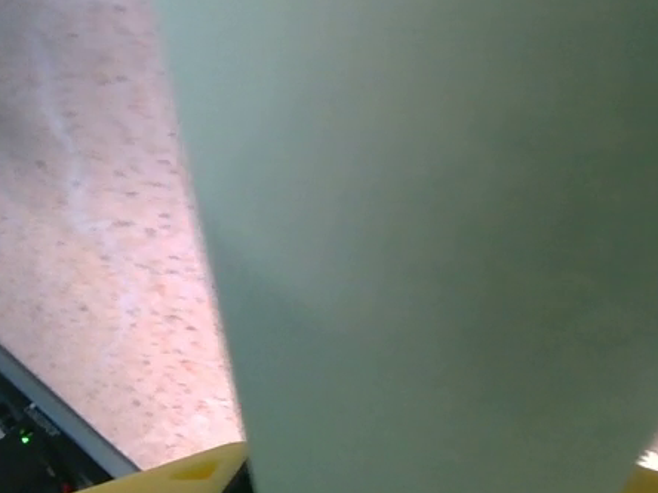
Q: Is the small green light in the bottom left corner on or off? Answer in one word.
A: On
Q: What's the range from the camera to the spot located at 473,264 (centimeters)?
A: 5.2
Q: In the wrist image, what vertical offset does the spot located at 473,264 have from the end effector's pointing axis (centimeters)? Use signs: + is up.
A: 4.9
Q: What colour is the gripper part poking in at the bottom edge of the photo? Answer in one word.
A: Yellow
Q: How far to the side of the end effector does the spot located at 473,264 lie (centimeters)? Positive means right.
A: 0.6
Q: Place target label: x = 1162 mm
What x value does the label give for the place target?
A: 1162 mm
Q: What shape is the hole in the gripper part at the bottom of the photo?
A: It is a rounded, elongated slot.
